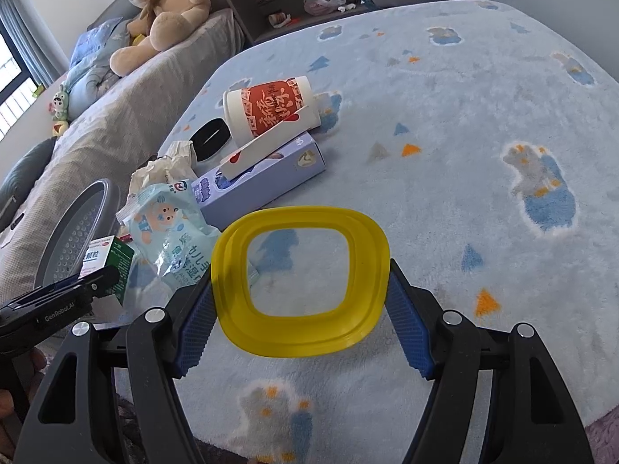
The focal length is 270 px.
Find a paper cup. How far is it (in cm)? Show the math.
Position in the image: (253, 110)
Endpoints: (226, 122), (310, 88)
Size in pixels = sqrt((310 - 226)^2 + (122 - 88)^2) = 91 px
True size: about 8.1 cm
Distance = focal length * true size / size in pixels = 270 * 8.1 / 91 = 24.0 cm
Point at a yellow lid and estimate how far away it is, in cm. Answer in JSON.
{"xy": [260, 333], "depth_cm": 10.6}
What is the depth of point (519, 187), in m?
0.148
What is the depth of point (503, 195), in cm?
15.0
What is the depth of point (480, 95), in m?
0.218
